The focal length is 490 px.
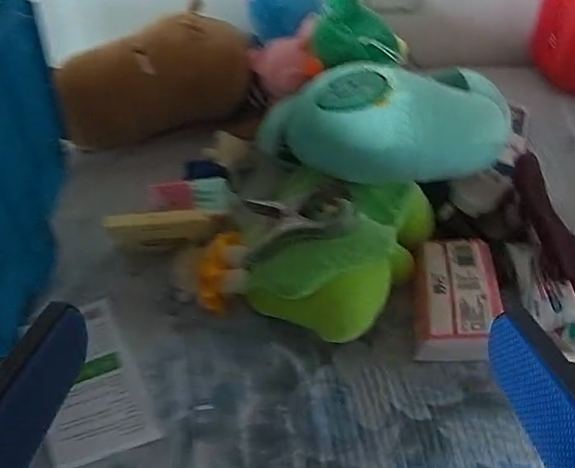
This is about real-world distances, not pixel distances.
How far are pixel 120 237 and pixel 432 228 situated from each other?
12.59 inches

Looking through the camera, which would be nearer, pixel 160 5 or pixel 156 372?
pixel 156 372

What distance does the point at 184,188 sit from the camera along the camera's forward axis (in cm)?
49.5

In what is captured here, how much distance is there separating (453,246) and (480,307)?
74 millimetres

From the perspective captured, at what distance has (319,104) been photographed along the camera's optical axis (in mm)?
384

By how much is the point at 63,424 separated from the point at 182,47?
1.483 ft

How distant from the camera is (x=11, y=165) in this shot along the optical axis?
1.097 feet

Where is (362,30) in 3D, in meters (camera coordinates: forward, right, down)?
(0.477, 0.081, -0.213)

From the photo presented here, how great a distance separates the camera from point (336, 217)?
1.340ft

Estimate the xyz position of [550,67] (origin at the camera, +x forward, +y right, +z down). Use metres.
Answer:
(0.739, 0.474, -0.281)

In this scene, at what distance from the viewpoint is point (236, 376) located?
1.441ft

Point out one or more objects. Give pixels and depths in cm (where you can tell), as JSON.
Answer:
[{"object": "green band", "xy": [101, 365]}, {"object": "lime-green plush", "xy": [332, 291], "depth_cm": 40.4}, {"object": "brown plush", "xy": [158, 93], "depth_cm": 58.1}, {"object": "red-and-white carton", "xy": [455, 298], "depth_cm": 43.0}, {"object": "mint-green plush", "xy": [387, 124], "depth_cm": 37.0}]

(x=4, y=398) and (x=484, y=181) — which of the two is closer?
(x=4, y=398)

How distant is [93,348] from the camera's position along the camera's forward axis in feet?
1.442

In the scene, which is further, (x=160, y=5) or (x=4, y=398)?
(x=160, y=5)

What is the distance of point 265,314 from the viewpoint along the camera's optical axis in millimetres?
481

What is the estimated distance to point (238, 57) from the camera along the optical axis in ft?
1.960
